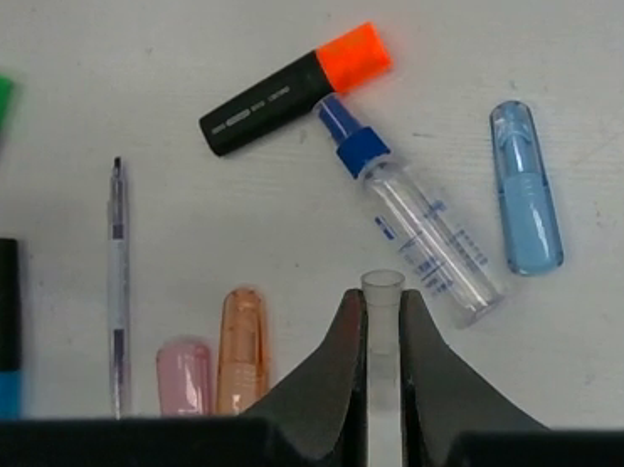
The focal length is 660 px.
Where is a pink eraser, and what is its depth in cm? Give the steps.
Position in the image: (184, 377)
Edge pixels: (157, 376), (212, 376)
Size in the image = 212 - 157 = 55 px
True size ≈ 2.9 cm
Depth = focal length * true size / size in the image = 660 * 2.9 / 55 = 34.8 cm
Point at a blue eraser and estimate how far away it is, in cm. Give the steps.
Position in the image: (525, 187)
Edge pixels: (508, 101), (538, 275)
Size in the image = sqrt((538 - 508)^2 + (275 - 101)^2) = 177 px
True size ≈ 8.6 cm
Depth = focal length * true size / size in the image = 660 * 8.6 / 177 = 32.1 cm
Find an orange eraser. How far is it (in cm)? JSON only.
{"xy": [243, 343], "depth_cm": 33.7}
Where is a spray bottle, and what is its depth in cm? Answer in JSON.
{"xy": [414, 217], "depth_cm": 31.5}
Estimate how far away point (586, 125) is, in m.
0.329
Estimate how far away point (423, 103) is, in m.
0.341
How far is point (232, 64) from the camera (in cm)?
35.7
